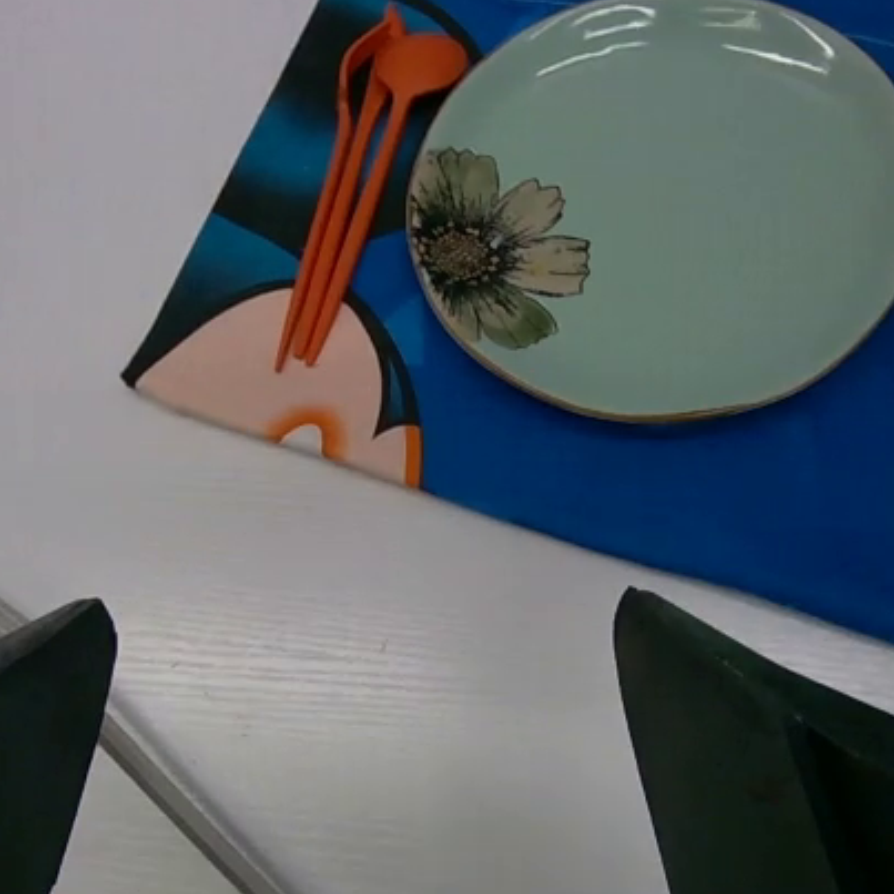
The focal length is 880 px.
**Is a small rightward camera yaw a good way to centre the plate at 666,196?**
Yes.

**Trimming one side off the image so that the plate at 666,196 stays in, which side goes, the left or right?**
Left.

